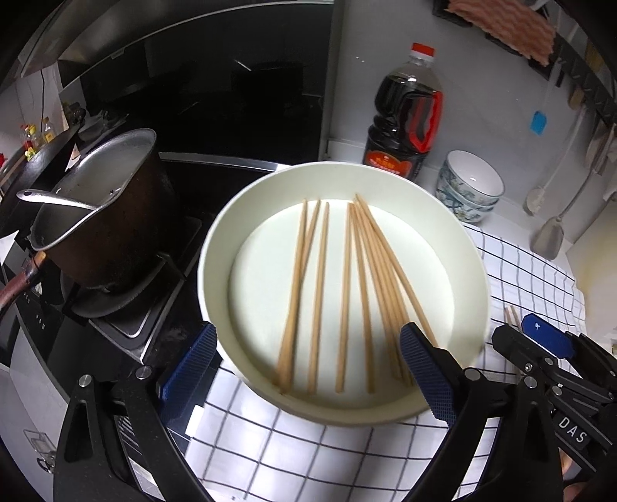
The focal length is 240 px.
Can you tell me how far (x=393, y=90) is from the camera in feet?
0.77

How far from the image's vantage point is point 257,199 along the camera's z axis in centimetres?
26.5

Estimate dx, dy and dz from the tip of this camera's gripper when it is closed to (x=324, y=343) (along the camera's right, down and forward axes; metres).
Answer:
(0.015, 0.046, 0.083)

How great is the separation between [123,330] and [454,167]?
1.719ft

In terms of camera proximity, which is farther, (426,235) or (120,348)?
(426,235)

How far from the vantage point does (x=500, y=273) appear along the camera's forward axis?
299 mm

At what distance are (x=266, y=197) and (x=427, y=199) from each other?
202mm

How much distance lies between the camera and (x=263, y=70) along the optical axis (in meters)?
0.26

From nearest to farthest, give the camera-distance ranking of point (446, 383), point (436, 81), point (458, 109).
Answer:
point (446, 383) < point (436, 81) < point (458, 109)

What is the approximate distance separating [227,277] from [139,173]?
140 mm

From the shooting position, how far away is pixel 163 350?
0.712 ft

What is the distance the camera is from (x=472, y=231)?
1.064 feet

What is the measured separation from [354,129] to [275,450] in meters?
0.49

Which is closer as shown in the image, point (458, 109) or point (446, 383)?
point (446, 383)

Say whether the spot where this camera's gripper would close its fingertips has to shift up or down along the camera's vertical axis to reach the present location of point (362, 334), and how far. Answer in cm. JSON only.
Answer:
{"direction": "down", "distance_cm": 3.9}

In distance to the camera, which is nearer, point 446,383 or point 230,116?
point 446,383

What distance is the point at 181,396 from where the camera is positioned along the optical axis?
0.221 ft

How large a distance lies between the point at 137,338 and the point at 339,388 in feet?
0.76

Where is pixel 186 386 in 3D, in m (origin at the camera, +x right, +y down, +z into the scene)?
(-0.047, 0.049, 0.072)

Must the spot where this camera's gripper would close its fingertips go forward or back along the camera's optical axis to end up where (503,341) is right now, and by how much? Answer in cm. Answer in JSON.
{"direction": "back", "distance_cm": 2.7}

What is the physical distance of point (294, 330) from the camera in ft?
0.71

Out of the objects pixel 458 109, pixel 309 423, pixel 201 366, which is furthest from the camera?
pixel 458 109

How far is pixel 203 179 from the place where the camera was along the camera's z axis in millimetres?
387

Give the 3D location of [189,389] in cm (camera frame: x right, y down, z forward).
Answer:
(-4.7, 5.2, 7.4)

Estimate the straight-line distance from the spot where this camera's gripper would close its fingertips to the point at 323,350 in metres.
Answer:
0.10

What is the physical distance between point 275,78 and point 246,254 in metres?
0.26

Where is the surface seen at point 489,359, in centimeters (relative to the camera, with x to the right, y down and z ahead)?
(24.0, 13.4, 22.4)
